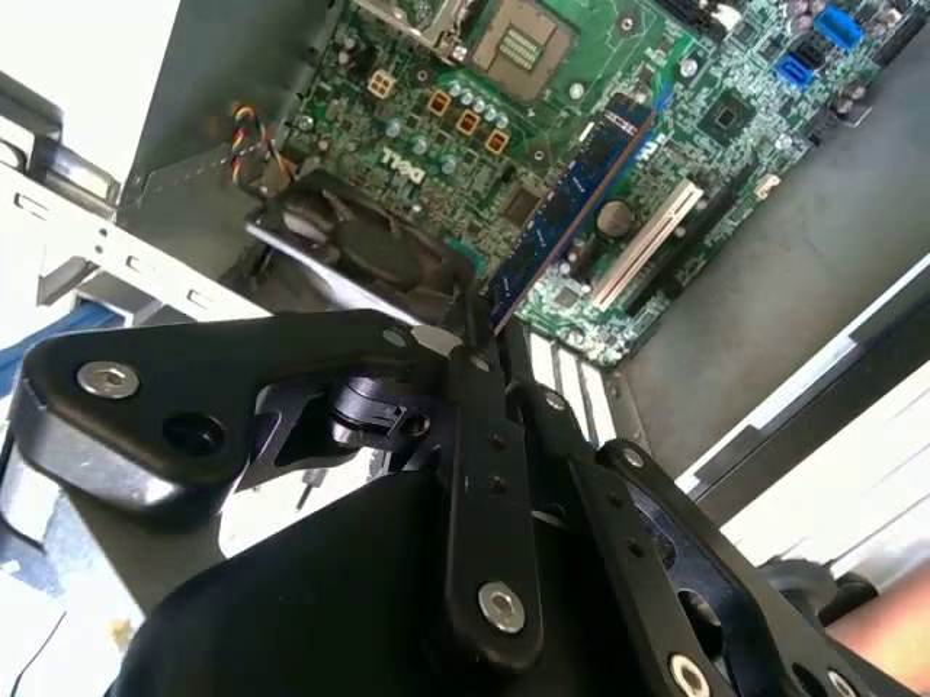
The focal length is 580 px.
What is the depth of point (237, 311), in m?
0.200
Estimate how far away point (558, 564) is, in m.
0.081
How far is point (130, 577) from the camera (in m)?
0.062
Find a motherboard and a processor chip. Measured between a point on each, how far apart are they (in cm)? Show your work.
Motherboard: pixel (692, 98), depth ≈ 29.8 cm
Processor chip: pixel (525, 42), depth ≈ 29.0 cm
Gap across the image ≈ 9.1 cm
Depth gap = 29.8 - 29.0 = 0.8 cm
Distance = sqrt(gap across the image^2 + depth gap^2) = sqrt(9.1^2 + 0.8^2) = 9.1 cm
